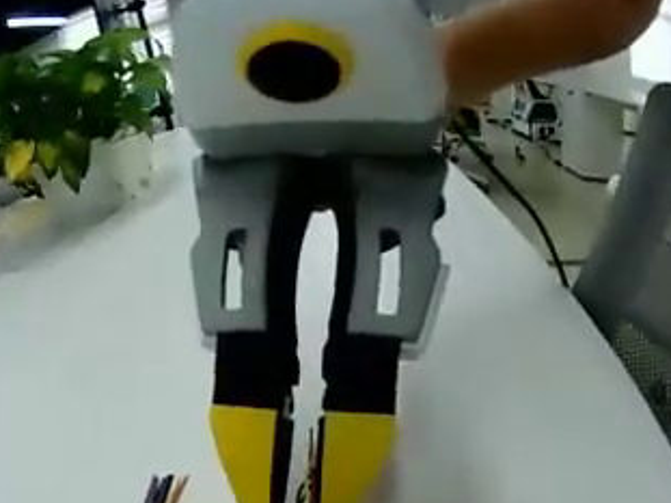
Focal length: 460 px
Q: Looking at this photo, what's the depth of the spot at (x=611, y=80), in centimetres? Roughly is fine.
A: Maybe 295 cm.
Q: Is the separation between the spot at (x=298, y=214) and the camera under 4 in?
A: No.
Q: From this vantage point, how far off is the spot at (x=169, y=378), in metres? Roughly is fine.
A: The spot at (x=169, y=378) sits about 0.26 m away.
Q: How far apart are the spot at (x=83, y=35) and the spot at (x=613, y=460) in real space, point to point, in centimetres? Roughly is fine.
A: Close to 507 cm.
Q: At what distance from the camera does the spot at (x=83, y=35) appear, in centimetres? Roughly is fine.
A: The camera is 377 cm from the spot at (x=83, y=35).
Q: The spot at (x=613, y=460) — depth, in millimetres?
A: Estimated at 166 mm.
